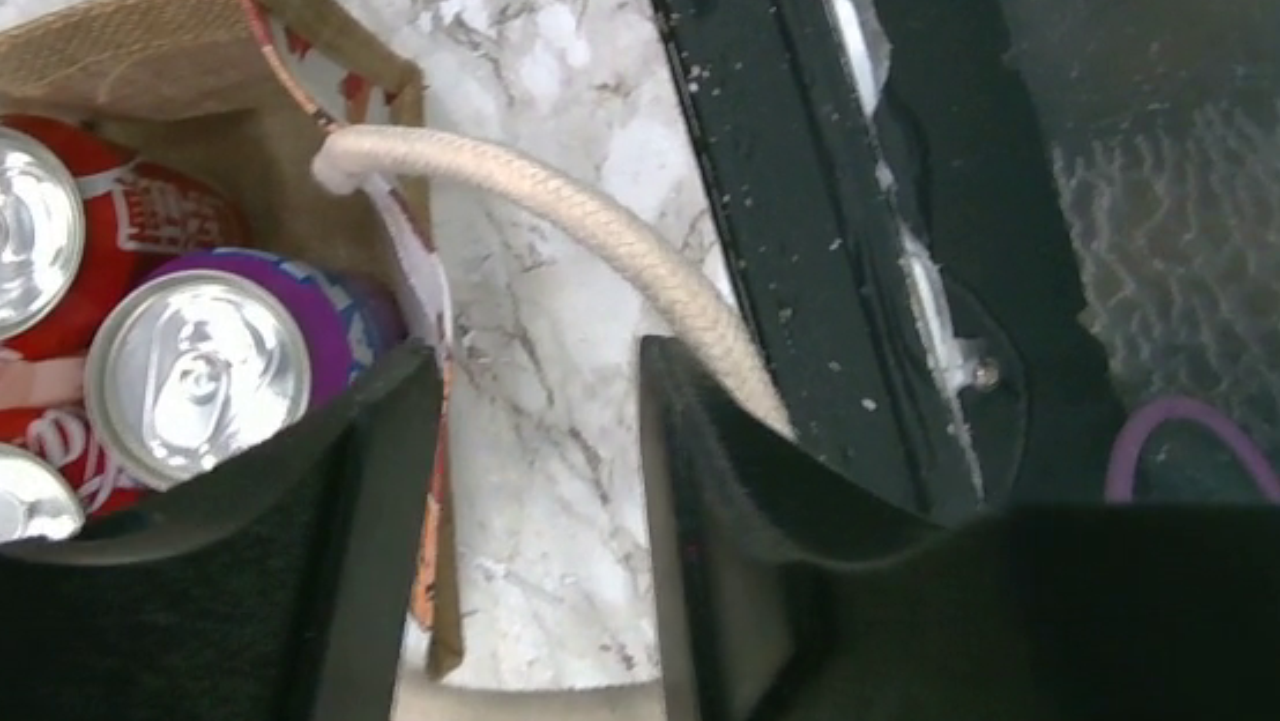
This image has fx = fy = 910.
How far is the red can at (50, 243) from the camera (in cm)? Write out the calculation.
True span ≈ 6.0 cm
Endpoints: (21, 357), (81, 127)
Span in pixels = √((81 − 21)² + (357 − 127)²) = 238 px
Depth = focal length × true span / span in pixels = 910 × 6.0 / 238 = 22.9 cm
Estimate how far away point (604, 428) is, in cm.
33.3
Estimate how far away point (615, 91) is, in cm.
34.0
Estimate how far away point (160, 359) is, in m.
0.217
